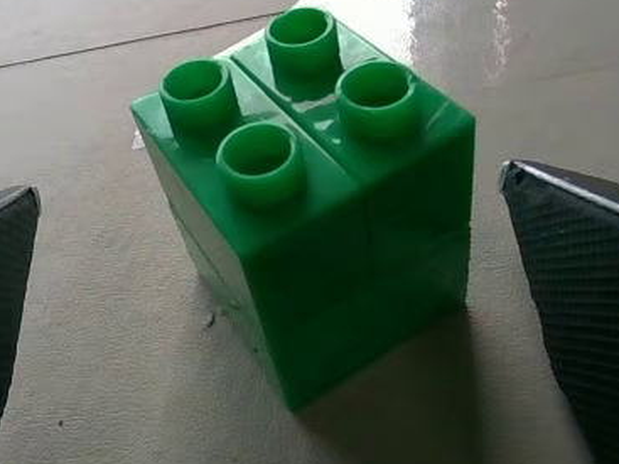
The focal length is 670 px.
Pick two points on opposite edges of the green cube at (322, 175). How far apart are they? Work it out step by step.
Actual span ≈ 5.1 cm
Endpoints: (237, 44), (422, 328)
Apparent span = sqrt((422 - 237)^2 + (328 - 44)^2) = 339 px
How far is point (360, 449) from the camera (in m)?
0.092
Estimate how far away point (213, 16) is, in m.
0.180
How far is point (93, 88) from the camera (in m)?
0.170
